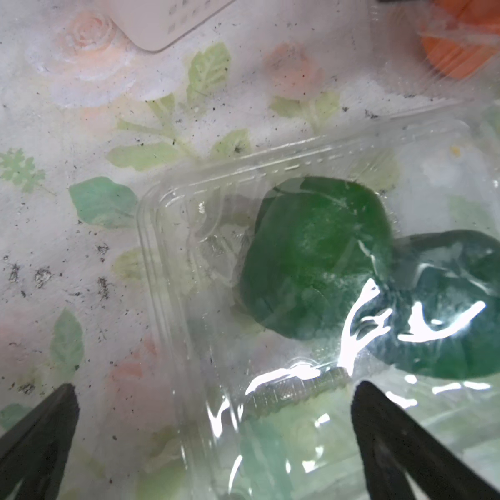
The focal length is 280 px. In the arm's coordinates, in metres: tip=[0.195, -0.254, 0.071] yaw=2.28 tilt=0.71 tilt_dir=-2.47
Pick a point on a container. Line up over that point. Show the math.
Container: at (264, 388)
Going straight down, the gripper lands at: (215, 367)
Gap right in the picture ≈ 0.027 m
Gap up in the picture ≈ -0.010 m
Picture right, in the arm's axes = (cos(yaw), sin(yaw)) = (cos(2.28), sin(2.28)) = (-0.651, 0.759)
Picture up, in the arm's axes = (-sin(yaw), cos(yaw)) = (-0.759, -0.651)
Move = gap right · picture right + gap up · picture up = 0.027 · (-0.651, 0.759) + (-0.010) · (-0.759, -0.651) = (-0.010, 0.027) m
New position = tip + move = (0.195, -0.254) + (-0.010, 0.027) = (0.185, -0.227) m
Distance to move = √((-0.010)² + 0.027²) = 0.029 m
Lined up already (within 0.02 m)? 0.029 ≥ 0.02, so no
